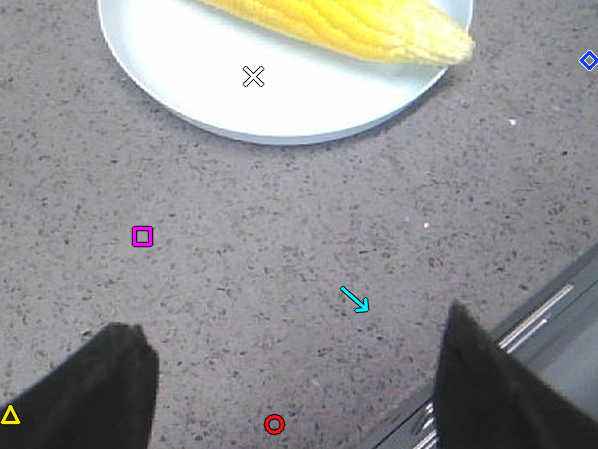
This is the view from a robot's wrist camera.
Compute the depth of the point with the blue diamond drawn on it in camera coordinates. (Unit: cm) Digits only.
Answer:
35.7
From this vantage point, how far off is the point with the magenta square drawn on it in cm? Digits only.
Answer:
30.8
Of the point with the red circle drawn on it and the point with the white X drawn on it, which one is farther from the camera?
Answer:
point with the white X drawn on it
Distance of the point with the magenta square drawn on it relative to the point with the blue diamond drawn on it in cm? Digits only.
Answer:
23.4
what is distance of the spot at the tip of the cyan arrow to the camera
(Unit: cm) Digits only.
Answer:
29.2
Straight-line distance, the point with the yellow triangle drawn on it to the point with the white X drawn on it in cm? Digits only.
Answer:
27.8
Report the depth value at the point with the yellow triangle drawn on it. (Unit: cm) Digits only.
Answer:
8.6
